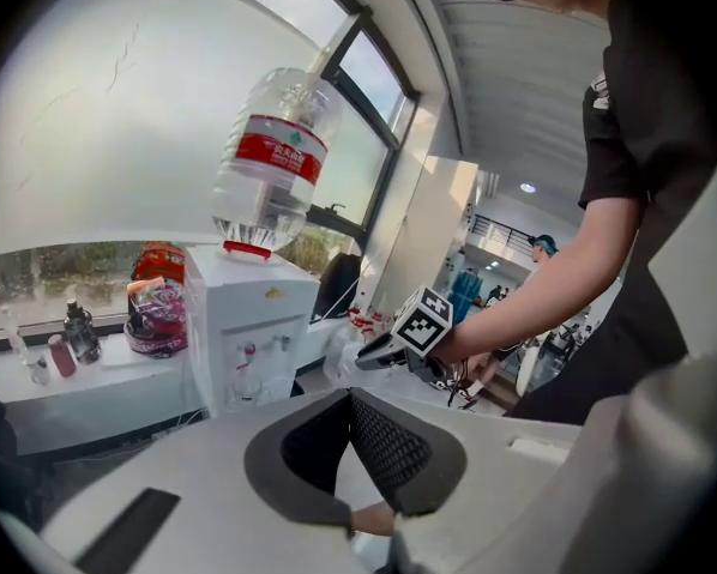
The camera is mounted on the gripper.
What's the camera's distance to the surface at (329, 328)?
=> Looks like 121.6 centimeters.
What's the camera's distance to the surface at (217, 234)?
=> Looks like 72.5 centimeters.
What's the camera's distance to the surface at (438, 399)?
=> Looks like 142.5 centimeters.
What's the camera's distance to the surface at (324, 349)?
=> Looks like 127.4 centimeters.
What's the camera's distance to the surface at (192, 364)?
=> Looks like 48.2 centimeters.
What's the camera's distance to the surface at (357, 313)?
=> Looks like 141.1 centimeters.
